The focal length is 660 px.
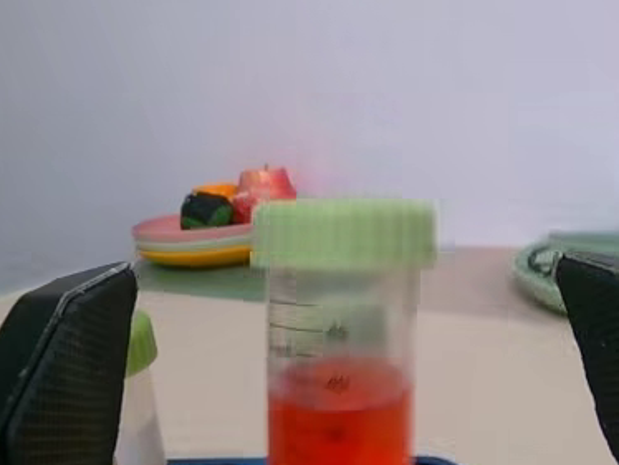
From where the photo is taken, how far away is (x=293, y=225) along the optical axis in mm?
116

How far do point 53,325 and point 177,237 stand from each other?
611 millimetres

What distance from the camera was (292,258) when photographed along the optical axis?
11.7 centimetres

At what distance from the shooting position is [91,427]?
7.7 centimetres

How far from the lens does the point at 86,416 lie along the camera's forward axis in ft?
0.25

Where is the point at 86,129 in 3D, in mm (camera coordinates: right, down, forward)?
(-311, -143, 918)

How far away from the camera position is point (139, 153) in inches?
34.49

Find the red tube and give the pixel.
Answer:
(340, 374)

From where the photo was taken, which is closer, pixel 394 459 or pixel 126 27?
pixel 394 459

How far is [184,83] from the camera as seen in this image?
0.82 meters

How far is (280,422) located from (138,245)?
0.60 meters

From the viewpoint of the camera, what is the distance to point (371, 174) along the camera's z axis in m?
0.72

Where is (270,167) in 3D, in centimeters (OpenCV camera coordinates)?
(-4.5, -7.5, 78.1)

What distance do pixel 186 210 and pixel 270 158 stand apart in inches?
4.88

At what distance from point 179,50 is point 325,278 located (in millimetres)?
750

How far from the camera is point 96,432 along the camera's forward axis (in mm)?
78
